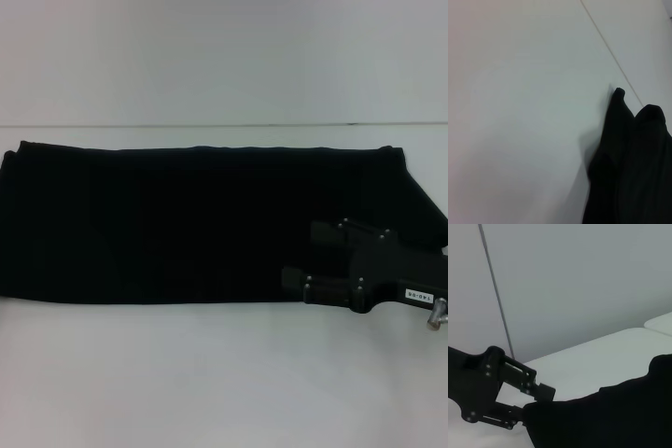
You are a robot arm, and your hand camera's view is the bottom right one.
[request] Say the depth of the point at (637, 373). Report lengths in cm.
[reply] 64.4 cm.
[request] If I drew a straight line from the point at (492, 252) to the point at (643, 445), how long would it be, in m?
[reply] 0.438 m.
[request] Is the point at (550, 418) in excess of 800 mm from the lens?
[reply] No.
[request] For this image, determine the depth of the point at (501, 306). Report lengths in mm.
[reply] 822 mm.
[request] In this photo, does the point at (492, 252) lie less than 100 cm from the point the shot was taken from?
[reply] Yes.
